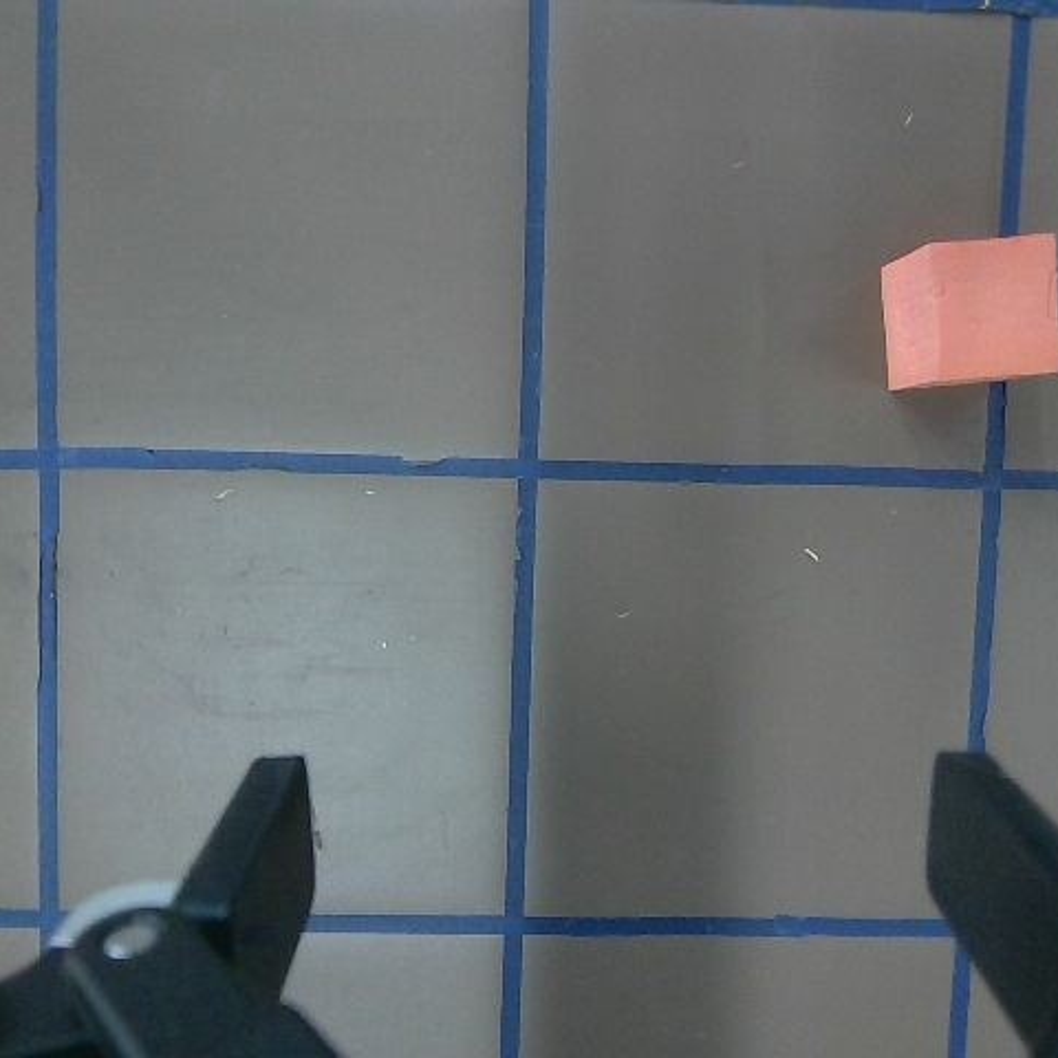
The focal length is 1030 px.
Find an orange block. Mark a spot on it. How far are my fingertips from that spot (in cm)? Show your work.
Where the fingertips would meet: pixel (619, 775), depth ~ 15.9 cm
Orange block: pixel (970, 307), depth ~ 46.1 cm
Ahead = object depth - fingertip depth = 46.1 - 15.9 = 30.2 cm
Right of the fingertips ~ 17.9 cm
Down from the fingertips ~ -13.6 cm
Straight-line distance = sqrt(ahead**2 + right**2 + down**2) = sqrt(30.2**2 + 17.9**2 + (-13.6)**2) = 37.6 cm
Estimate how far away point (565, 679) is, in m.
0.525
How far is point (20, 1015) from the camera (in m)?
0.096
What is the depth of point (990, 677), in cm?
53.5
